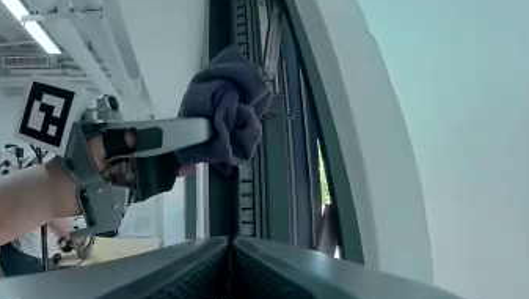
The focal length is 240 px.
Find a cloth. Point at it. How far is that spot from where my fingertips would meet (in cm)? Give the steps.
Where the fingertips would meet: pixel (221, 237), depth ~ 10.7 cm
Cloth: pixel (228, 95), depth ~ 21.9 cm
Ahead = object depth - fingertip depth = 21.9 - 10.7 = 11.2 cm
Right of the fingertips ~ 0.0 cm
Down from the fingertips ~ -8.1 cm
Straight-line distance = sqrt(ahead**2 + right**2 + down**2) = sqrt(11.2**2 + 0.0**2 + (-8.1)**2) = 13.8 cm
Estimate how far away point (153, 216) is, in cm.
258.6
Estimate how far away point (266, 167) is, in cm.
25.0
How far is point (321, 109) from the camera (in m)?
0.269
